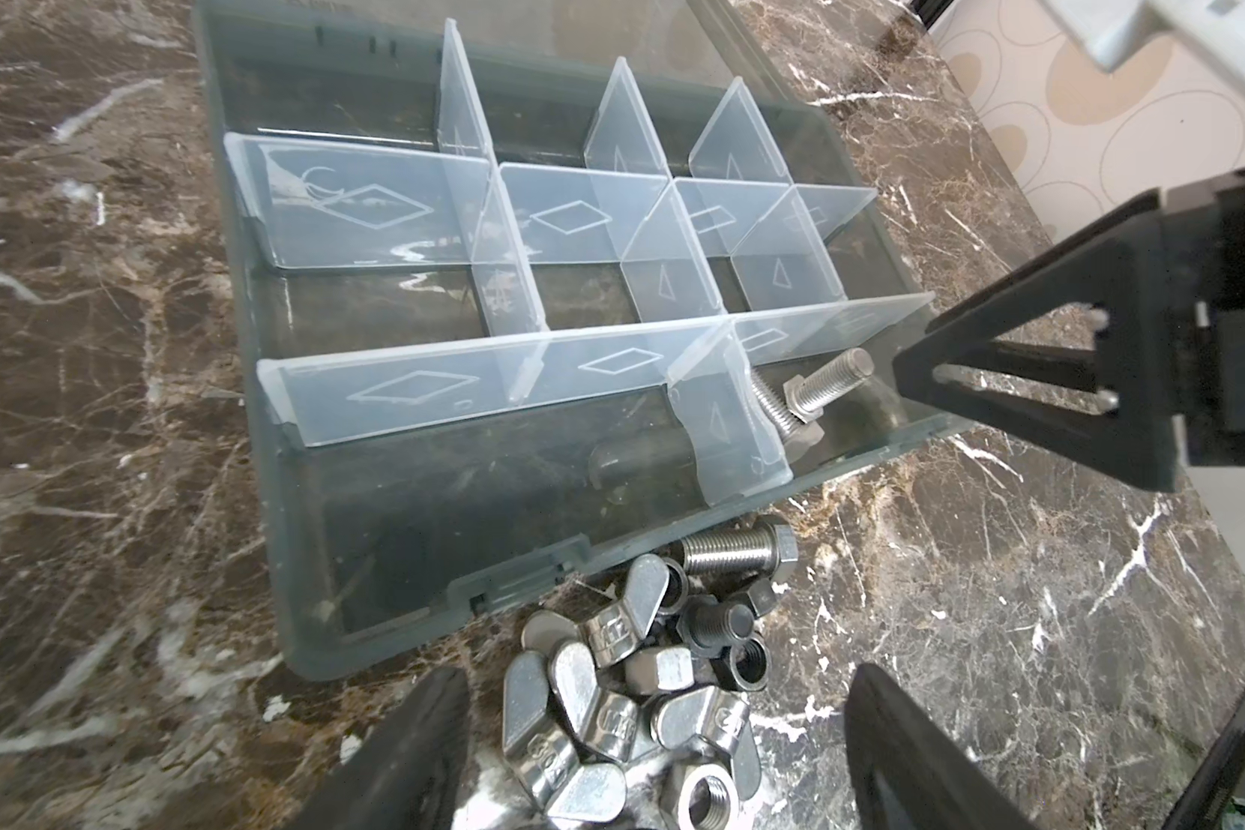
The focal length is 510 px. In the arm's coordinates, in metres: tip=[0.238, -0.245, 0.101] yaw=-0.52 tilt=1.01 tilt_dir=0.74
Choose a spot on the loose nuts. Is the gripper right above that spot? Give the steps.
Loose nuts: pixel (699, 801)
Going straight down, the gripper lands at: (532, 694)
Gap right in the picture: about 0.065 m
Gap up in the picture: about -0.032 m
Picture right, in the arm's axes = (cos(yaw), sin(yaw)) = (cos(-0.52), sin(-0.52)) = (0.868, -0.497)
Picture up, in the arm's axes = (-sin(yaw), cos(yaw)) = (0.497, 0.868)
Move = gap right * picture right + gap up * picture up = 0.065 * (0.868, -0.497) + (-0.032) * (0.497, 0.868) = (0.041, -0.060) m
New position = tip + move = (0.238, -0.245) + (0.041, -0.060) = (0.279, -0.305) m
Length of the move = sqrt(0.041^2 + (-0.060)^2) = 0.073 m
Lined up (within 0.02 m)? 0.073 >= 0.02, so no
